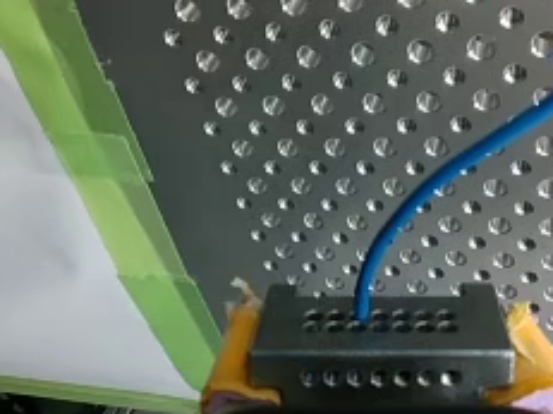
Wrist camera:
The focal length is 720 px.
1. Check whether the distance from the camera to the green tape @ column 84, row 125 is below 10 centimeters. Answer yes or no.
no
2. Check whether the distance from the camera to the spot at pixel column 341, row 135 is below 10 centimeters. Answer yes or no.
no
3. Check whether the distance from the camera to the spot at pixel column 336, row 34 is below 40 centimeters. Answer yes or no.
yes
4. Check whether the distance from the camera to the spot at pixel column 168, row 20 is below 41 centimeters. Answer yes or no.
yes
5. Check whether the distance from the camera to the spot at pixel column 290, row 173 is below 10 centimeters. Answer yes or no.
no
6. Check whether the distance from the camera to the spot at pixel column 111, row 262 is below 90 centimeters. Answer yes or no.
yes
